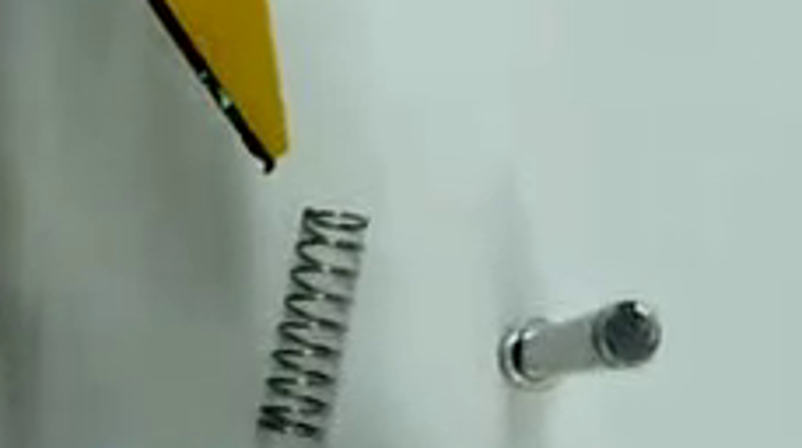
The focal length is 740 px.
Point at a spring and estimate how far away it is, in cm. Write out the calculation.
Pixel: (330, 239)
Endpoints: (291, 434), (335, 211)
Apparent span = √((335 - 291)² + (434 - 211)²) = 227 px
True span ≈ 5.3 cm
Distance = focal length · true span / apparent span = 740 · 5.3 / 227 = 17.3 cm
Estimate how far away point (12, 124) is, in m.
0.182
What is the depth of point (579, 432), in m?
0.156
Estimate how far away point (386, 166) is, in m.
0.180
